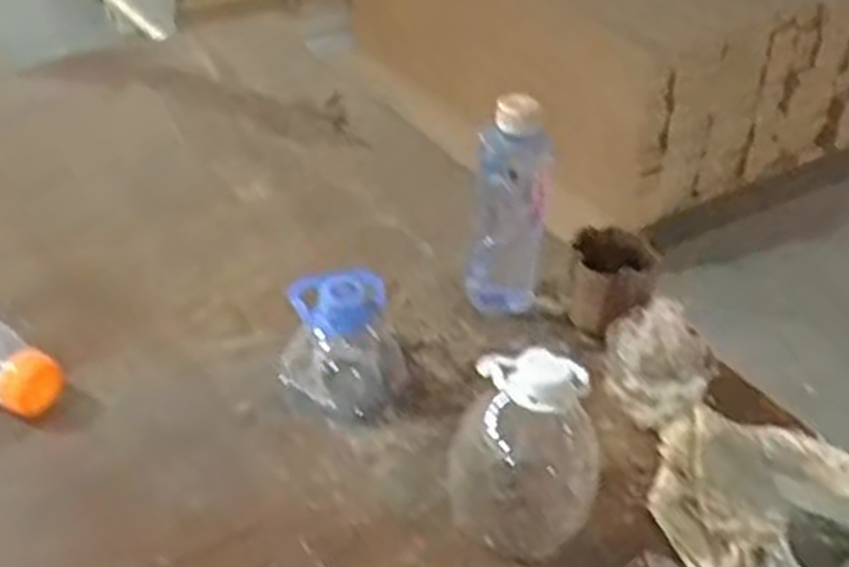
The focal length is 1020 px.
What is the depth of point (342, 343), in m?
0.688
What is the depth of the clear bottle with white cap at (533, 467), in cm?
62.6
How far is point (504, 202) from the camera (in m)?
0.781
